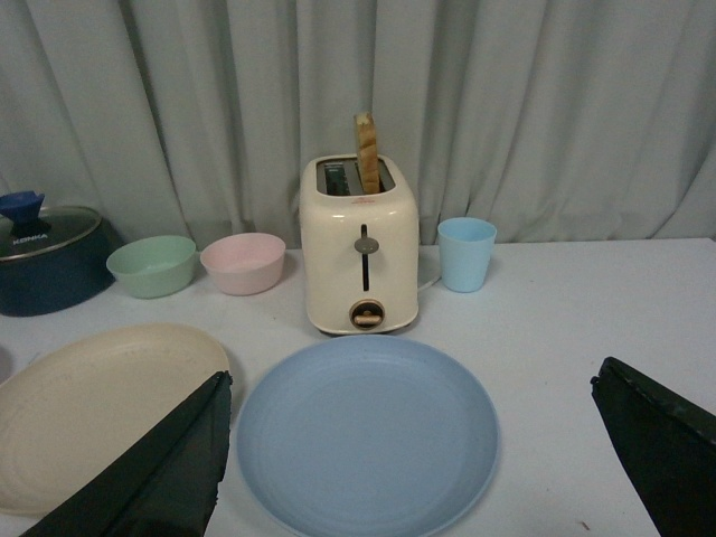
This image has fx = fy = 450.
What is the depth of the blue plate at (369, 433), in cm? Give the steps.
Physical size ≈ 22.0 cm
Opposite edges: (237, 435), (498, 435)
Apparent size = 498 - 237 = 261 px
Depth = focal length · physical size / apparent size = 450 · 22.0 / 261 = 37.9 cm
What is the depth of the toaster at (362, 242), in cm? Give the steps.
Physical size ≈ 12.6 cm
Opposite edges: (303, 247), (419, 239)
Apparent size = √((419 - 303)² + (247 - 239)²) = 116 px
Depth = focal length · physical size / apparent size = 450 · 12.6 / 116 = 48.9 cm
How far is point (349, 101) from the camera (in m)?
0.583
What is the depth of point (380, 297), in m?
0.490
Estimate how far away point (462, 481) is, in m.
0.348
